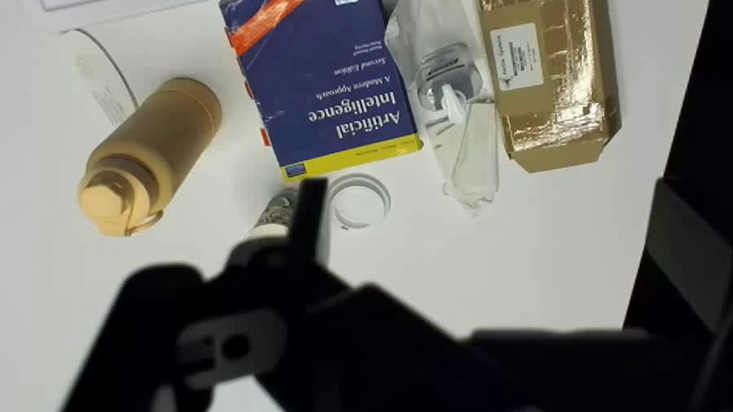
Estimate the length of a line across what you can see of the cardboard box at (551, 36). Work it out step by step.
Real size ≈ 15.2 cm
Endpoints: (485, 47), (608, 28)
Apparent size = sqrt((608 - 485)^2 + (47 - 28)^2) = 124 px
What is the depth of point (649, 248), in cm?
16.2
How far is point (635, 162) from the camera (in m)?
0.816
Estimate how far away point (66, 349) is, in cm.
96.6
